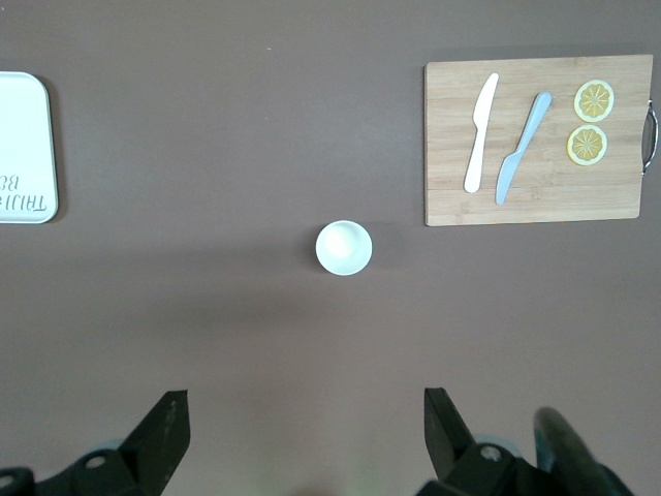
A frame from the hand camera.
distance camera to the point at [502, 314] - 0.65 m
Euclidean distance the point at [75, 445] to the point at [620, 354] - 0.95 m
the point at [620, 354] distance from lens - 0.67 m
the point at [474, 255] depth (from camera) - 0.64 m
